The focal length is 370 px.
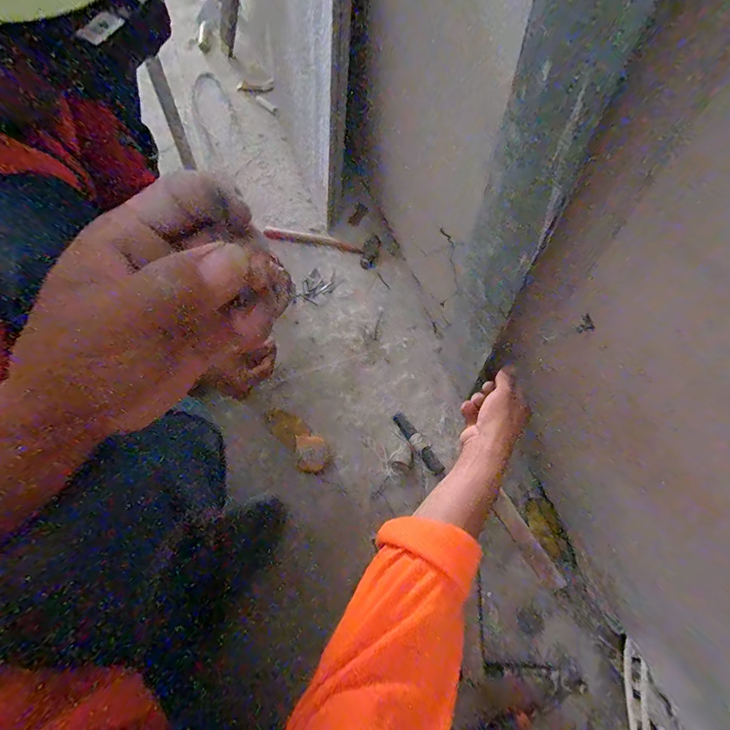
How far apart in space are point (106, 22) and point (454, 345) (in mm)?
657

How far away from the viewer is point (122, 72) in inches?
12.11

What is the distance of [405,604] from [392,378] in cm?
47.8

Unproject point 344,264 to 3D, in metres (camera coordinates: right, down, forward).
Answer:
(-0.050, -0.246, 0.913)

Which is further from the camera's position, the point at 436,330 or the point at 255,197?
the point at 255,197

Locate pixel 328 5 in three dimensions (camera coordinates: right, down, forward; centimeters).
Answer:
(-6.1, -59.3, 61.8)

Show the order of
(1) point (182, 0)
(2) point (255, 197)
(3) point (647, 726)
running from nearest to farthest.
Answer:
1. (3) point (647, 726)
2. (2) point (255, 197)
3. (1) point (182, 0)

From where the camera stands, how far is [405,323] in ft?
2.649

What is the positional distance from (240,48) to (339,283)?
1.181 m

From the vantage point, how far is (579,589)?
0.574 metres

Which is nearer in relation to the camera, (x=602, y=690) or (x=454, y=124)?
(x=602, y=690)

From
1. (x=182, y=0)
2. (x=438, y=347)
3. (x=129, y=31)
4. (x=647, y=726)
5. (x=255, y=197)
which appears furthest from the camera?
(x=182, y=0)

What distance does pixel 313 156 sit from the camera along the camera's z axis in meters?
0.943

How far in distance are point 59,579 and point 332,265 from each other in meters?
0.756

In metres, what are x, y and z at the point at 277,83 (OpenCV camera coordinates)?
(-0.281, -0.911, 1.212)

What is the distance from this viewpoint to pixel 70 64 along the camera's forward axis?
26.7 cm

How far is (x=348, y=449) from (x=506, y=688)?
0.429 meters

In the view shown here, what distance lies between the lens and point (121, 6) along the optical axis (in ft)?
0.913

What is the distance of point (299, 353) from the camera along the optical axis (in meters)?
0.785

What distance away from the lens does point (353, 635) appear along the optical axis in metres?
0.320

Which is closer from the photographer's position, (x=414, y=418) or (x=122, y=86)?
(x=122, y=86)

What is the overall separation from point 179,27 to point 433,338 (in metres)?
2.068

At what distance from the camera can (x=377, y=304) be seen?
2.766 ft
